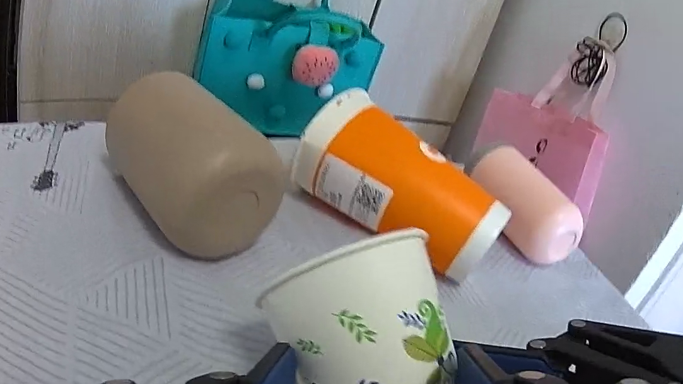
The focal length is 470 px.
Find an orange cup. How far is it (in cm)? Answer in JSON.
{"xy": [398, 183], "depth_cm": 28.8}
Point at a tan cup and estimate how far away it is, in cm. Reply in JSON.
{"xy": [190, 176], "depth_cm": 21.1}
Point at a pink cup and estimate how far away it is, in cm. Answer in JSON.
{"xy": [531, 208], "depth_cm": 35.8}
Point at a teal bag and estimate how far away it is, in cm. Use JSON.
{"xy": [285, 69], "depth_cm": 69.9}
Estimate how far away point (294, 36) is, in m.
0.66
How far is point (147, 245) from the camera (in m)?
0.24
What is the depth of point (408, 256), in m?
0.16
